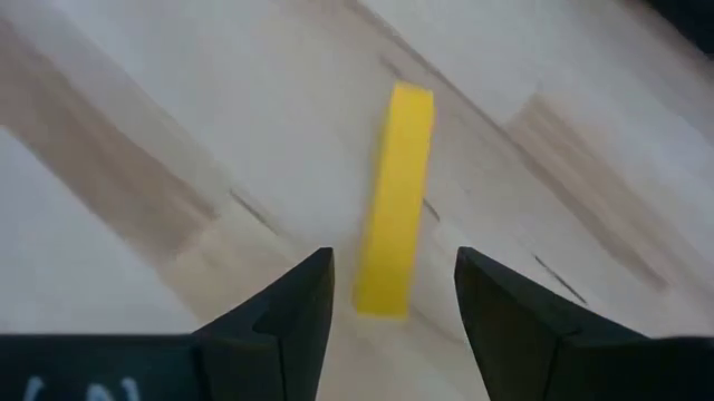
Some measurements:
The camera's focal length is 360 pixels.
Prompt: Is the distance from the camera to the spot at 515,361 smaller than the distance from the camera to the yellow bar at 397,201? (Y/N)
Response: Y

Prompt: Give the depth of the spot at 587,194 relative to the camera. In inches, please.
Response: 5.6 in

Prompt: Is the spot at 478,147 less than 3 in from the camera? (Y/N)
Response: N

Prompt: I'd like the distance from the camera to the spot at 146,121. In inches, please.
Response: 5.3 in

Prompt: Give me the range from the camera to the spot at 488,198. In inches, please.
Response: 5.5 in

